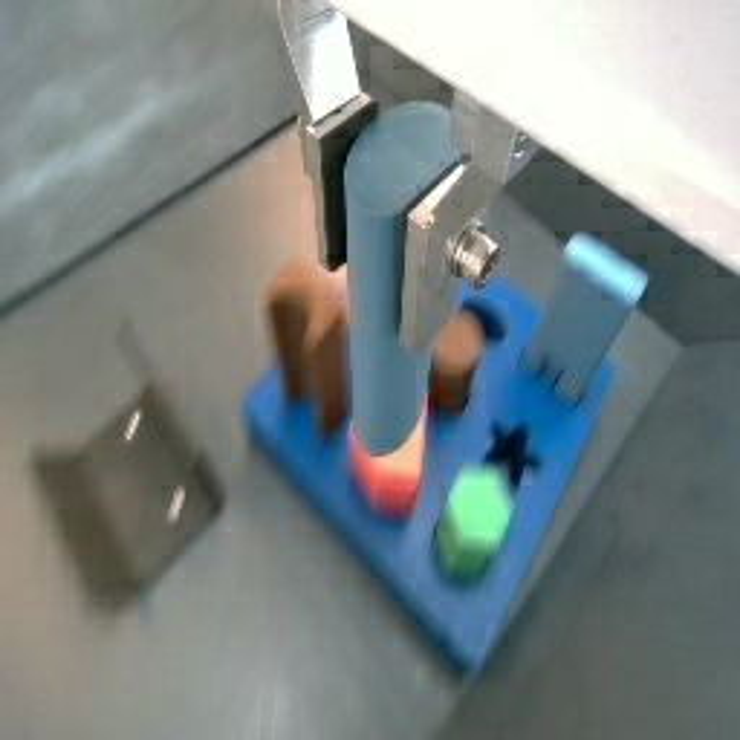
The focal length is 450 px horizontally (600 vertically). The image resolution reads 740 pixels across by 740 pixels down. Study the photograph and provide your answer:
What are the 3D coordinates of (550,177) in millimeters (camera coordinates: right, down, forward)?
(209, -160, 497)

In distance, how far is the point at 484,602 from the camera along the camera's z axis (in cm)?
30.5

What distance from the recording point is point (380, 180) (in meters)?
0.119

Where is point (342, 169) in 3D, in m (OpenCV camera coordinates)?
(-0.006, -0.045, 0.134)

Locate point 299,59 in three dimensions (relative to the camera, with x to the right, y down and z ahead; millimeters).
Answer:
(-17, -62, 119)

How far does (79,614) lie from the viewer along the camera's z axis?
0.346 meters

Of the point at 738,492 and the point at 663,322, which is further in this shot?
the point at 663,322

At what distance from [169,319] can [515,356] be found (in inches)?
13.44

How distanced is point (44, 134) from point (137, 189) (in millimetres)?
92

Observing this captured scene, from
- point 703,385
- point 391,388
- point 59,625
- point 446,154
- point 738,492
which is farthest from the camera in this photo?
point 703,385

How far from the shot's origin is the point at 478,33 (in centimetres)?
7.2

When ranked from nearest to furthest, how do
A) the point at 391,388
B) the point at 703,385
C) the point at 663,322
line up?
the point at 391,388 → the point at 703,385 → the point at 663,322

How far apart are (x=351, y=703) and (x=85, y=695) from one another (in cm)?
19.3

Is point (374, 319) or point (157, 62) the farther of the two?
point (157, 62)

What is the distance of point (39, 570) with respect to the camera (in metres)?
0.360

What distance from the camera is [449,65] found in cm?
7.8

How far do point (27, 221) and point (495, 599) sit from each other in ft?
1.719

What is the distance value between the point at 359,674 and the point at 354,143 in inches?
11.71

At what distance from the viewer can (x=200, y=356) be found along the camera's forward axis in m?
0.446

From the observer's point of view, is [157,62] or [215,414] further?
[157,62]

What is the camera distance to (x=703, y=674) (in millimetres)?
246

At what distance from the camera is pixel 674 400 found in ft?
1.331
